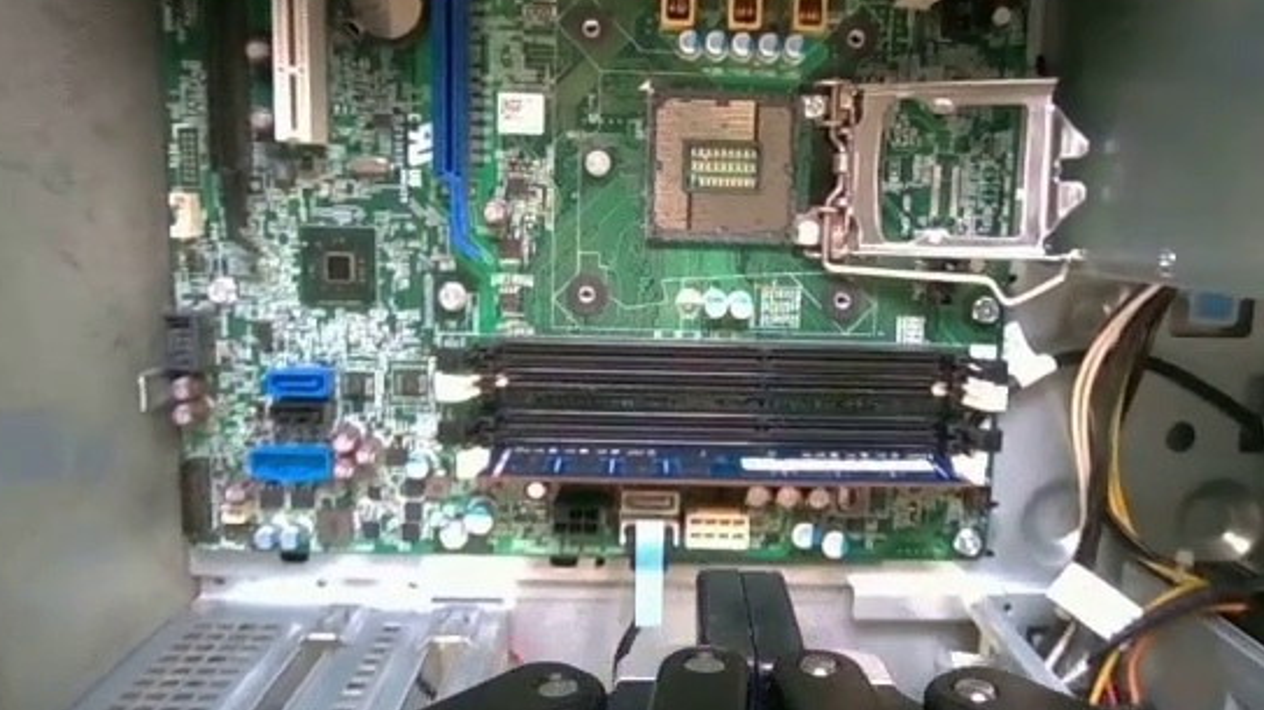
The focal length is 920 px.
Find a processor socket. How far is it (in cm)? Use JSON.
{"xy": [720, 164], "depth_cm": 26.5}
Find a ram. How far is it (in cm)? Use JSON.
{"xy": [720, 464], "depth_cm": 26.0}
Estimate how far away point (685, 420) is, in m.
0.271
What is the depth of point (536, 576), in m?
0.295
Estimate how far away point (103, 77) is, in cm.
23.4
